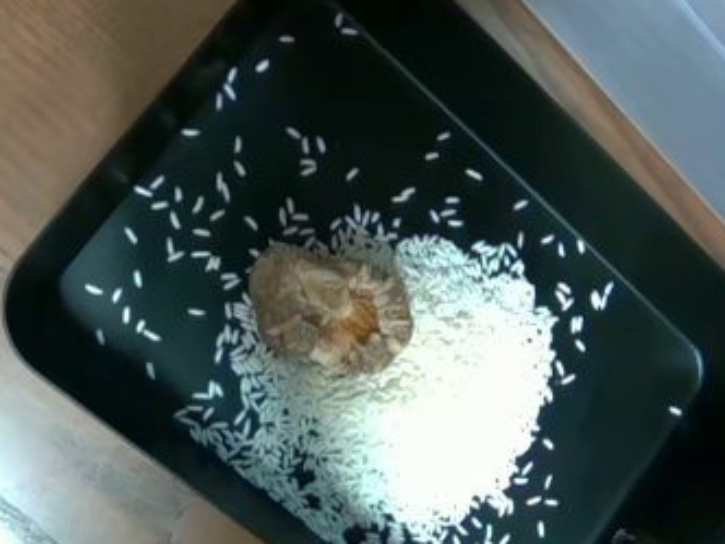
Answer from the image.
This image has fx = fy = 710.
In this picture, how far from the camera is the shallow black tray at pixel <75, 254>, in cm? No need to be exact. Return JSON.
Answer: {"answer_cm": 25}
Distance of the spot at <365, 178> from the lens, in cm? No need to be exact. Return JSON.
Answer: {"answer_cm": 29}
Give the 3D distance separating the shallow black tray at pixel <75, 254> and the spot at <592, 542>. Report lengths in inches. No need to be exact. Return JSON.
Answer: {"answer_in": 10}
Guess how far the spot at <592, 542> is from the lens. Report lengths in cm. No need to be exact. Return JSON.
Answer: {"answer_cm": 32}
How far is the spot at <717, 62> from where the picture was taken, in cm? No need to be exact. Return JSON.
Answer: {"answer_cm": 27}
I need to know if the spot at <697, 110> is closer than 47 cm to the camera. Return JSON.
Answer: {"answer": true}
